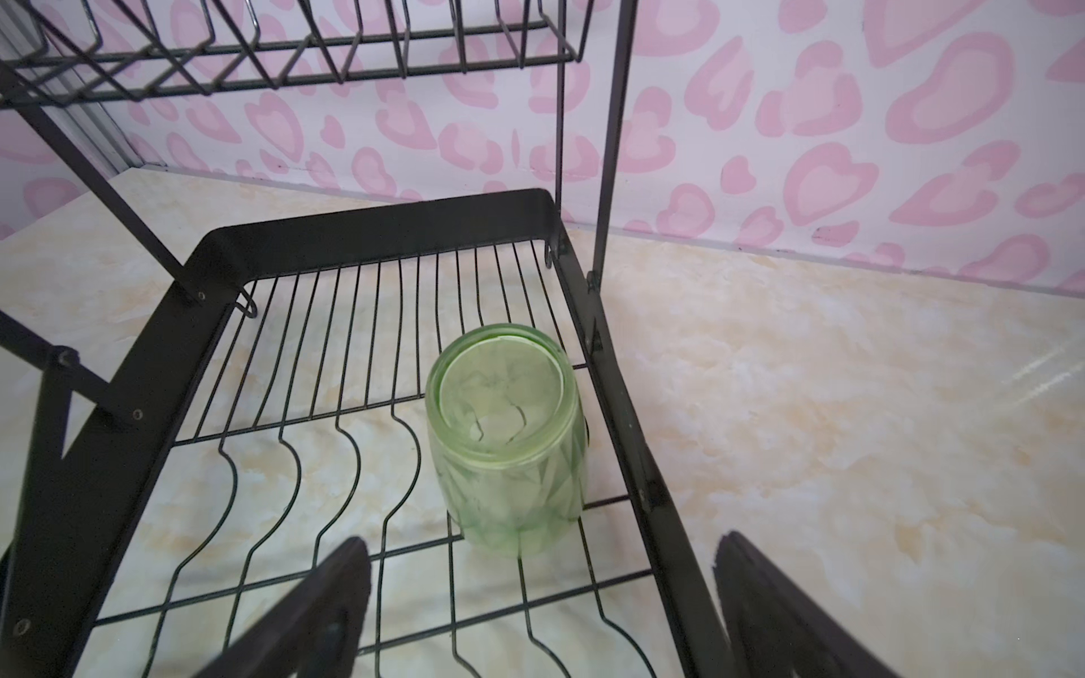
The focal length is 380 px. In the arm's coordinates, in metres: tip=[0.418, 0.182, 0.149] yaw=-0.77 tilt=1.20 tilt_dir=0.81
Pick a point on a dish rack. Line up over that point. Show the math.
Dish rack: pixel (374, 235)
Going straight down, the gripper lands at: (549, 633)
Offset right in the image ~ -0.149 m
Offset up in the image ~ 0.258 m
Image right, in the arm's axes = (cos(yaw), sin(yaw)) = (cos(-0.77), sin(-0.77)) = (0.718, -0.696)
Image up, in the arm's axes = (-sin(yaw), cos(yaw)) = (0.696, 0.718)
Move = offset right * image right + offset up * image up = -0.149 * (0.718, -0.696) + 0.258 * (0.696, 0.718) = (0.073, 0.289) m
Goal = tip + move = (0.418, 0.182) + (0.073, 0.289) = (0.491, 0.471) m
Distance to move = sqrt(0.073**2 + 0.289**2) = 0.298 m
Lined up before the move (within 0.02 m)? 0.298 >= 0.02, so no
